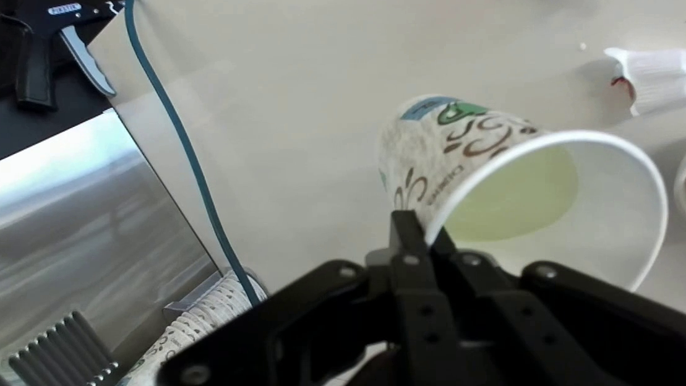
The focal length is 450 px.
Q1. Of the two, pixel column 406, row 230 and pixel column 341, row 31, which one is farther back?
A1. pixel column 341, row 31

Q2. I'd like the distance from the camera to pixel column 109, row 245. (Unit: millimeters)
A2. 614

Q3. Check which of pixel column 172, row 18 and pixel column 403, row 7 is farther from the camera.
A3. pixel column 172, row 18

